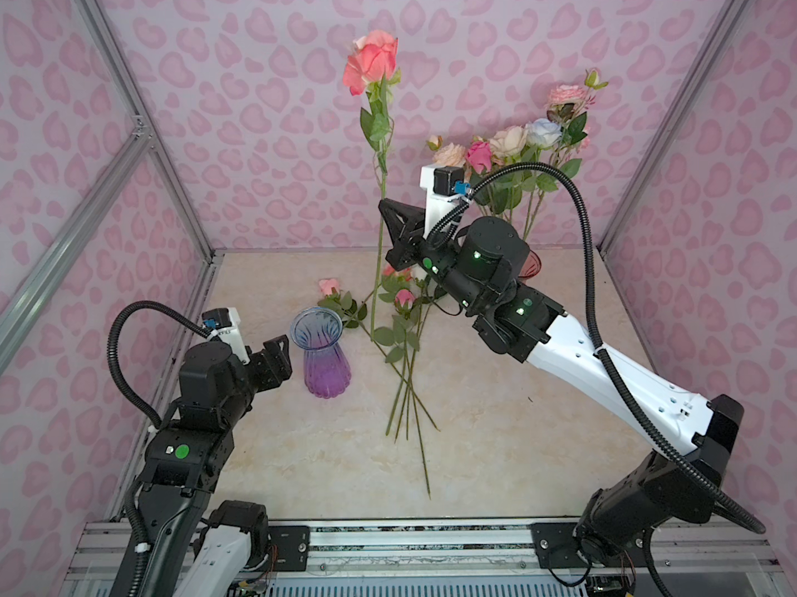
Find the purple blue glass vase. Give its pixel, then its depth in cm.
(316, 330), 85.0 cm
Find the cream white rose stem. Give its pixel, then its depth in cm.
(507, 143), 79.9 cm
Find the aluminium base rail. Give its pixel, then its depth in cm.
(483, 556), 74.1 cm
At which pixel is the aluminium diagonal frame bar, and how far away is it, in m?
(79, 209), 0.758 m
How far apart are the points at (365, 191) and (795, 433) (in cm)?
99.0
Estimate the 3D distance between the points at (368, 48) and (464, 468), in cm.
75.9
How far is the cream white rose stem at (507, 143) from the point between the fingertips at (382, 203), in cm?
34.0
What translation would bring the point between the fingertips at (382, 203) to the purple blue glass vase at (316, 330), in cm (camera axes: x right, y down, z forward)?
-13.4, 21.2, 23.8
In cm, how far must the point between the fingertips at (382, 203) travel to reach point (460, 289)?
18.2
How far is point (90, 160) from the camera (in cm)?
80.2
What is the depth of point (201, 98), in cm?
92.1
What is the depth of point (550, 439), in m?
0.879
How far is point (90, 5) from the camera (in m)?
0.759
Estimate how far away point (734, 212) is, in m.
0.820
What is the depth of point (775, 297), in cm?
74.3
